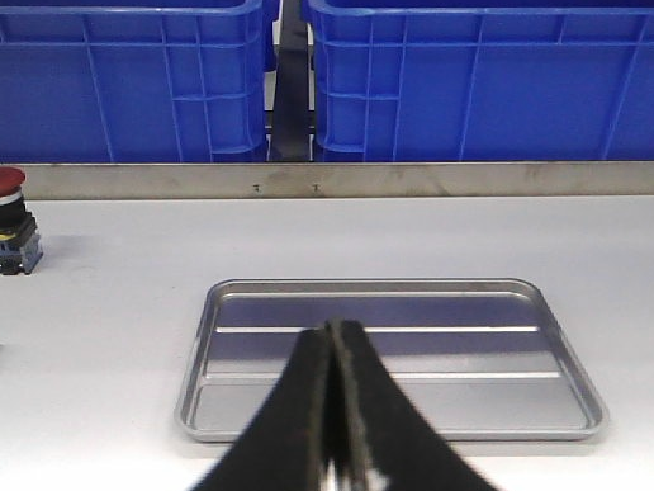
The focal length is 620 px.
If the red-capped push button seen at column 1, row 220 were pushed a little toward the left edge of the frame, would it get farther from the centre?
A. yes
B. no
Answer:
A
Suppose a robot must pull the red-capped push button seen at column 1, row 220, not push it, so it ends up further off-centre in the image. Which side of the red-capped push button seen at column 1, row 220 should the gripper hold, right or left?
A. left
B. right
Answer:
A
